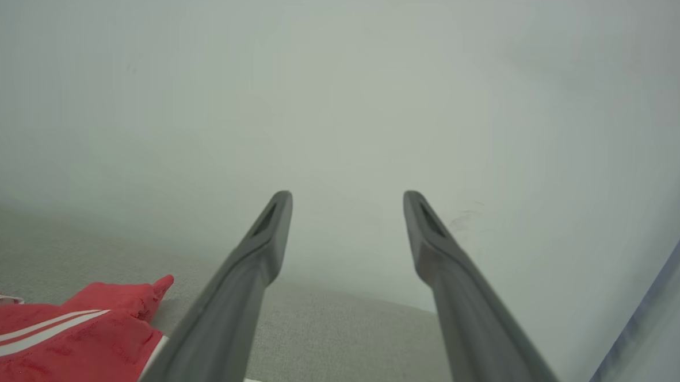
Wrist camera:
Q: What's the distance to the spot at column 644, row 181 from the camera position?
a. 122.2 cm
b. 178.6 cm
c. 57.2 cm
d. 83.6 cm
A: c
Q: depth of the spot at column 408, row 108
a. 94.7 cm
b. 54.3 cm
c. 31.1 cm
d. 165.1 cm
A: b
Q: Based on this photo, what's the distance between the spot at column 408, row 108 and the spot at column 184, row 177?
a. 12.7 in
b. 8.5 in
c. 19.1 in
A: c
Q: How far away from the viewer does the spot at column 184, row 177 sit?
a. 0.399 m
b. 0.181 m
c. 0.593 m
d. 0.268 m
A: c
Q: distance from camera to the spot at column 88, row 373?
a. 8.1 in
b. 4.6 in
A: a
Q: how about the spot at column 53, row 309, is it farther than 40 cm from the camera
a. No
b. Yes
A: a
